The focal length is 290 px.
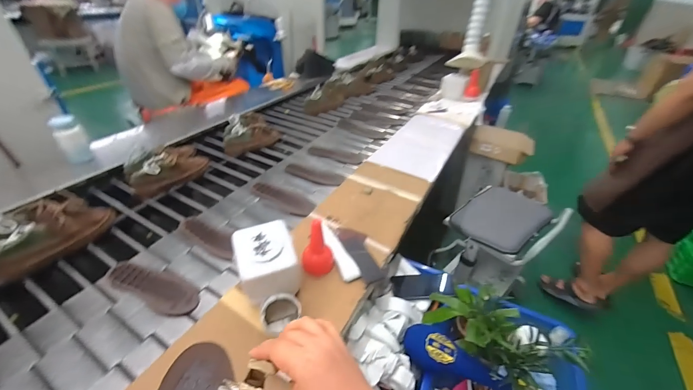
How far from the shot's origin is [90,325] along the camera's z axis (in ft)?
1.94

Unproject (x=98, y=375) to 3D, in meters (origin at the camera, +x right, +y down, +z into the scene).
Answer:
(-0.436, 0.318, 0.517)

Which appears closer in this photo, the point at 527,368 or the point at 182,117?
the point at 527,368

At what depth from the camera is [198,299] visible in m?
0.64

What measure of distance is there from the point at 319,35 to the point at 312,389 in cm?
215.2

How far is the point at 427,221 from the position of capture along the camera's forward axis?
1838 millimetres

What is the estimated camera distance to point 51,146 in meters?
1.09

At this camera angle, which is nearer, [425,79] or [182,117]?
[182,117]

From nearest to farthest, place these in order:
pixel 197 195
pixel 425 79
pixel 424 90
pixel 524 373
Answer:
pixel 524 373, pixel 197 195, pixel 424 90, pixel 425 79

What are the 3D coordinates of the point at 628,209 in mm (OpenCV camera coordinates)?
(1122, 58, 1166)

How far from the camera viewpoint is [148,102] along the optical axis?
4.694 feet

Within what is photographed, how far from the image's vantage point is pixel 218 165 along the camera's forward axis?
121.6 cm

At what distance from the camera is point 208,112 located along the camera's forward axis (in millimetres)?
1605

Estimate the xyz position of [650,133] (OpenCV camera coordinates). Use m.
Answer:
(1.026, -0.208, 0.989)

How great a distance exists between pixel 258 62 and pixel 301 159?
3.674ft

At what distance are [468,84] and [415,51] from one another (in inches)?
35.19

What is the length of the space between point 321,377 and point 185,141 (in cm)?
111.7

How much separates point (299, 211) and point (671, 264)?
1968 millimetres

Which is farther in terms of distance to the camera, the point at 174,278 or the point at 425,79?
the point at 425,79

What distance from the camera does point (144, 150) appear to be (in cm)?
96.0

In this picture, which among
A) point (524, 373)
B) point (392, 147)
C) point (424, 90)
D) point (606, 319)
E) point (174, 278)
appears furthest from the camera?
point (424, 90)

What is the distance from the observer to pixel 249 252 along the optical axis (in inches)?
20.71

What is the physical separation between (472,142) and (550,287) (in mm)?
804
